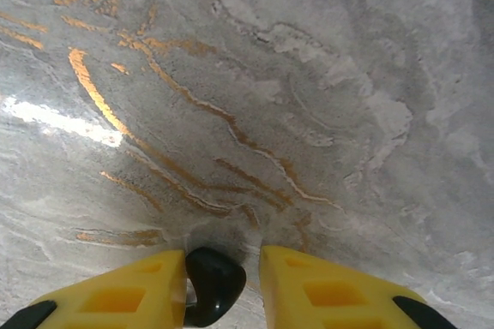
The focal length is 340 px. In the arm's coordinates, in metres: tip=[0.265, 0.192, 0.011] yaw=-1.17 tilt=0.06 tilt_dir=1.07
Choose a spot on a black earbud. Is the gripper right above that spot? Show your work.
Black earbud: pixel (218, 278)
Going straight down, the gripper lands at: (224, 263)
Offset right in the image ~ -0.001 m
Offset up in the image ~ 0.003 m
Image right, in the arm's axes = (cos(yaw), sin(yaw)) = (cos(-1.17), sin(-1.17)) = (0.390, -0.921)
Image up, in the arm's axes = (-sin(yaw), cos(yaw)) = (0.921, 0.390)
Move = offset right * image right + offset up * image up = -0.001 * (0.390, -0.921) + 0.003 * (0.921, 0.390) = (0.002, 0.002) m
Target = tip + move = (0.265, 0.192) + (0.002, 0.002) = (0.267, 0.194) m
Length of the move = sqrt(0.002**2 + 0.002**2) = 0.003 m
Lined up (within 0.02 m)? 0.003 < 0.02, so yes
